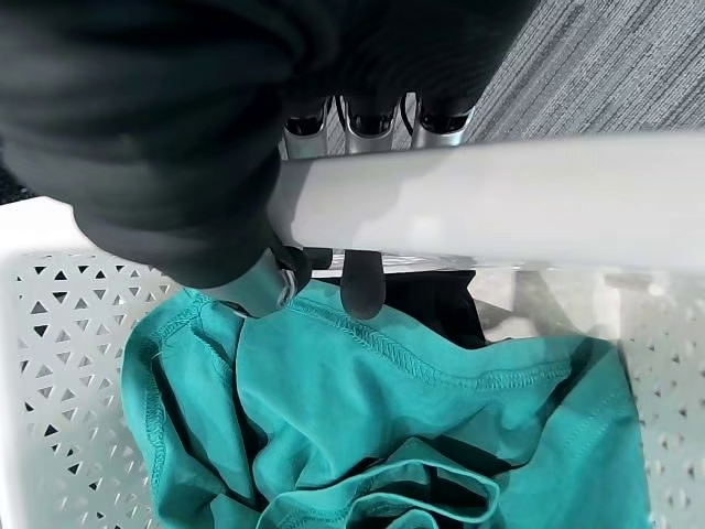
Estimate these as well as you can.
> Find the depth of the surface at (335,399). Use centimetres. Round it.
~17 cm
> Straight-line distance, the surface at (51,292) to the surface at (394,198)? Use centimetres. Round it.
~16 cm
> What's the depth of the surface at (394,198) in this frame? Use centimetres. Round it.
~7 cm
